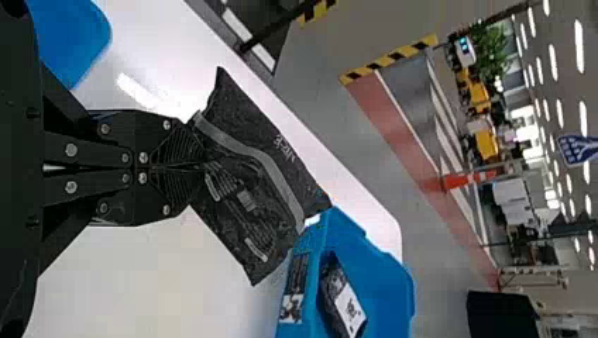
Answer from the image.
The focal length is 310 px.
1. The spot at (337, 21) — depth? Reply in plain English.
In this image, the depth of the spot at (337, 21) is roughly 224 centimetres.
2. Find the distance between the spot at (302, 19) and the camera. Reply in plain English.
The camera sees the spot at (302, 19) at a depth of 227 centimetres.
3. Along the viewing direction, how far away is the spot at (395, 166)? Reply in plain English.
The depth of the spot at (395, 166) is 327 centimetres.
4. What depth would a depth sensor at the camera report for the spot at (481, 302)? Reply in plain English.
The spot at (481, 302) lies at roughly 383 centimetres from the camera.
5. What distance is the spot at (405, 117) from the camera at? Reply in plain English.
The spot at (405, 117) appears at a camera distance of 401 centimetres.
